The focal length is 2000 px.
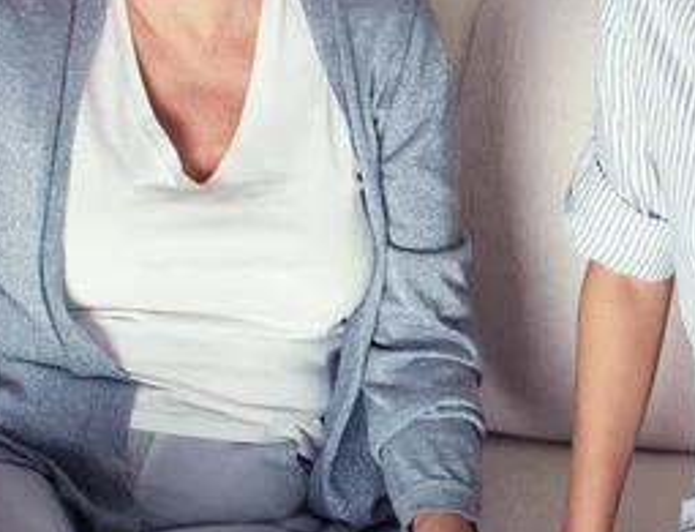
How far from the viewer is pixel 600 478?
1709 millimetres

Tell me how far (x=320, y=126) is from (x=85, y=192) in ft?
0.71

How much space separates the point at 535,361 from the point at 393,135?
0.33 metres

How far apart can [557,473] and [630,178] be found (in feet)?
1.45

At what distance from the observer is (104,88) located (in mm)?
1807

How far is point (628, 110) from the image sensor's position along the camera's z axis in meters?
1.67

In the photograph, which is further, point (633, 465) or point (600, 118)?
point (633, 465)

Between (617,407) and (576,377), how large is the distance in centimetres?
12

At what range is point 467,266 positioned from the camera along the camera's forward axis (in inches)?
79.4

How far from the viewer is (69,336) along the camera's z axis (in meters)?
1.78

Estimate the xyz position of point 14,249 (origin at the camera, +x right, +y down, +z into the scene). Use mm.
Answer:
(-295, -15, 1783)

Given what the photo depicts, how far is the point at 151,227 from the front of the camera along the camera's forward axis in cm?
177

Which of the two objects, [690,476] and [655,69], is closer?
[655,69]

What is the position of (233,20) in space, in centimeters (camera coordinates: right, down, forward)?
(-10, -22, 182)

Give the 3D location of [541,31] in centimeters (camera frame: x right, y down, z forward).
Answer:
(19, -23, 199)

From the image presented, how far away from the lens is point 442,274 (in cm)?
183

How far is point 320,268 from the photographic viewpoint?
1793mm

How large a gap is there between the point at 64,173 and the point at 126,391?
0.67 ft

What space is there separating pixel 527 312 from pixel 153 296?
0.41 m

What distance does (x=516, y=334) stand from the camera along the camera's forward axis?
2.02 m
